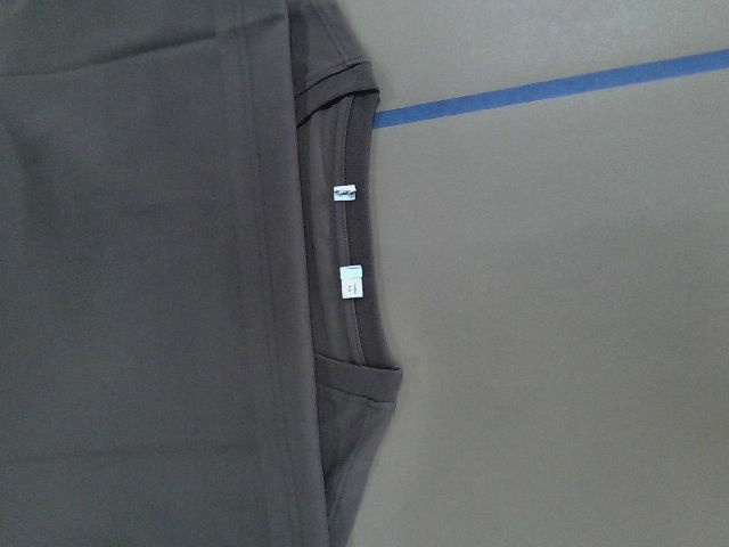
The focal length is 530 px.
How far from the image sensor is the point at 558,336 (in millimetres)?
281

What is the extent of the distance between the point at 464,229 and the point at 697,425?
0.15m

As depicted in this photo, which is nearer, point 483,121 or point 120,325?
point 483,121

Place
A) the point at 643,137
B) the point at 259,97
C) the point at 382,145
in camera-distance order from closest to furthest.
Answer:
1. the point at 643,137
2. the point at 382,145
3. the point at 259,97

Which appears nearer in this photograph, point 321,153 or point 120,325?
point 321,153

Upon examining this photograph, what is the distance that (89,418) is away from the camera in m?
0.36

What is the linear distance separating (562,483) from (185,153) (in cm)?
30.5

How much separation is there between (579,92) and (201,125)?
23.7 cm

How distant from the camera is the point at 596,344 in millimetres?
276

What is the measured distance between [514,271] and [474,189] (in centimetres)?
5.2

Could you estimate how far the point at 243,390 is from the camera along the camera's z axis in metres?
0.33

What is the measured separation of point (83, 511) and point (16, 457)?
6.8 centimetres

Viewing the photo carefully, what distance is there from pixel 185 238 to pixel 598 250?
253 millimetres

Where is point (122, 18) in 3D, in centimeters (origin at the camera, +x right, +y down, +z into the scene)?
(-17.7, -18.4, 38.1)

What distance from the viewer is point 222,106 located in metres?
0.35

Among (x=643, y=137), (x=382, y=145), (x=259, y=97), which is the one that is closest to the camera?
(x=643, y=137)

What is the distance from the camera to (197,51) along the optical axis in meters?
0.36

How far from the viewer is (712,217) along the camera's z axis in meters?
0.27

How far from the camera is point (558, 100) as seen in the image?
291 mm

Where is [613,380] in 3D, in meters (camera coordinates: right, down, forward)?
(0.128, 0.056, 0.272)

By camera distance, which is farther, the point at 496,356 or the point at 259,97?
the point at 259,97

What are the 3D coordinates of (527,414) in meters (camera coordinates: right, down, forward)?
(0.087, 0.076, 0.282)

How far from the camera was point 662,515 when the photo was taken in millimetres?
260
